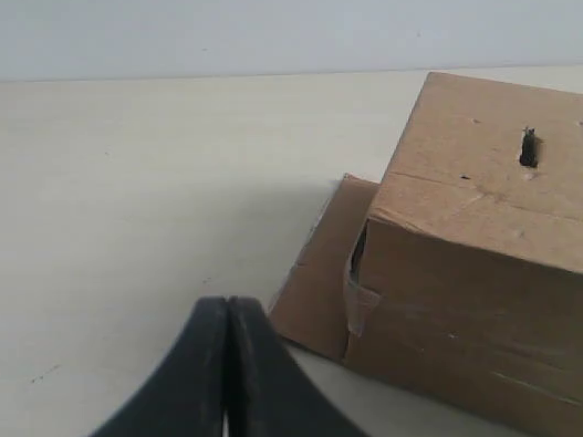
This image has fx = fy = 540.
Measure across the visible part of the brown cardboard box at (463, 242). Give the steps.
Real size: about 21.7 cm
Opposite edges: (463, 77), (463, 407)
Size in pixels = 407 - 77 = 330 px
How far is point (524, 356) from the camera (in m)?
0.27
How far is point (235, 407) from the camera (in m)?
0.09
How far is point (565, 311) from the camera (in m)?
0.25
